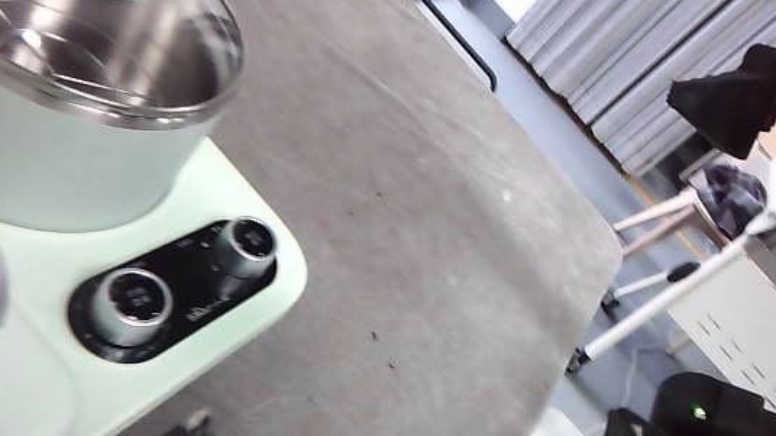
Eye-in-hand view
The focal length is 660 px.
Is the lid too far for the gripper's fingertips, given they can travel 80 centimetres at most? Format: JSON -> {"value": false}
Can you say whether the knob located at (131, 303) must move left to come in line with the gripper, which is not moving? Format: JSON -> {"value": false}
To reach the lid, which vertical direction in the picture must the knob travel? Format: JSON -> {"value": "up"}
